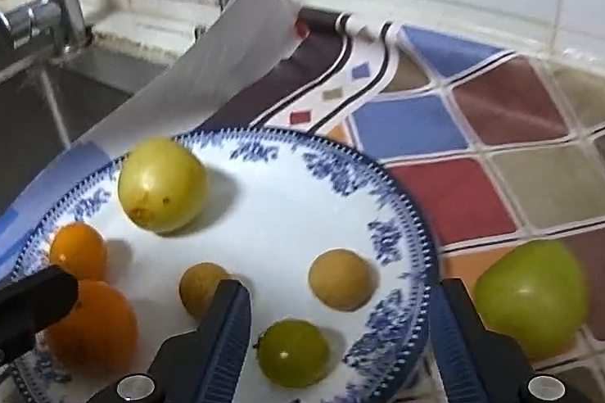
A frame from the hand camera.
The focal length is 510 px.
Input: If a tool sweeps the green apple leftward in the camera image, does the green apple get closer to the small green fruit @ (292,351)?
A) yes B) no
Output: A
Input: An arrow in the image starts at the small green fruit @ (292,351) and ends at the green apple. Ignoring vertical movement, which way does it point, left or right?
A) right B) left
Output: A
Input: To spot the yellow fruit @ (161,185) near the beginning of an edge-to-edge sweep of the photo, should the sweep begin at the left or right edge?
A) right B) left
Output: B
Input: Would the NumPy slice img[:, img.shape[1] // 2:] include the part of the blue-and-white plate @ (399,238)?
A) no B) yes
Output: B
